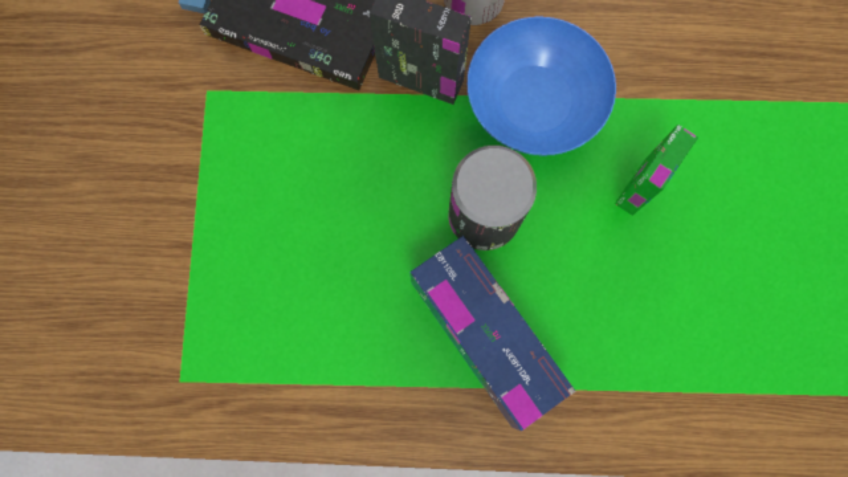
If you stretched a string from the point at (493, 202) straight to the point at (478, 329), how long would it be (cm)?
11.4 centimeters
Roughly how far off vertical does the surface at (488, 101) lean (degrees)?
55 deg
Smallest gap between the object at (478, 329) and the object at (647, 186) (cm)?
15.8 centimeters
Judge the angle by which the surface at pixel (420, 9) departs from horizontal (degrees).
0 deg
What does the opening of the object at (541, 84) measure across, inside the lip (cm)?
14.6 centimeters
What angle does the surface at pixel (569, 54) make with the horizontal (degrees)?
37 deg
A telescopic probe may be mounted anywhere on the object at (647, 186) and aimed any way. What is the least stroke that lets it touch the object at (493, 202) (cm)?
9.7 centimeters
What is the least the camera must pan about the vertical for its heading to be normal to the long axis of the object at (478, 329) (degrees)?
55 deg
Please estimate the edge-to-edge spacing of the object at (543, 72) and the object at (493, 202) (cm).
2.6 centimeters
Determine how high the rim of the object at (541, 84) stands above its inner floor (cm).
3.5 centimeters
